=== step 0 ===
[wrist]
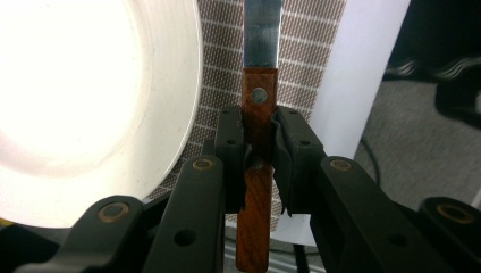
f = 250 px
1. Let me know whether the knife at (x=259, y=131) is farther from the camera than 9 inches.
No.
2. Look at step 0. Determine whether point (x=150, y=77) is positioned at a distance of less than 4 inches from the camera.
No.
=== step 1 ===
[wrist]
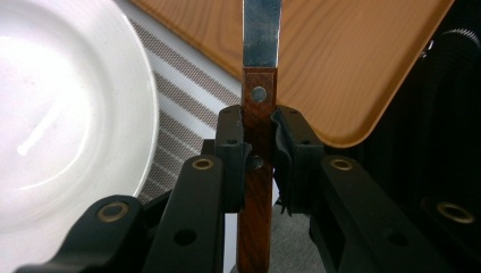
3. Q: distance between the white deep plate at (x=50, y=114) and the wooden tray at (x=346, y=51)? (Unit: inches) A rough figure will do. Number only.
9
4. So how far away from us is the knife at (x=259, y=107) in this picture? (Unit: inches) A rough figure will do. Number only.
4
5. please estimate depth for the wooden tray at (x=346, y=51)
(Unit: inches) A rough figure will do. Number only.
9
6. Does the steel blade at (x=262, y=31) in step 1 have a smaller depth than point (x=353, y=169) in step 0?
No.
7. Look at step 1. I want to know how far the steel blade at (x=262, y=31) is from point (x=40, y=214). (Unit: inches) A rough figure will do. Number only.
7
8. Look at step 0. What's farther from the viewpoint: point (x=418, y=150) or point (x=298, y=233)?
point (x=418, y=150)
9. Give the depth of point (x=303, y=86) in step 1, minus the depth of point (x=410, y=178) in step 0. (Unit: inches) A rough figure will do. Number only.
-24
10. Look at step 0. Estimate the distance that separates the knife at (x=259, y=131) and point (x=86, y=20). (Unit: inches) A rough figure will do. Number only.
5
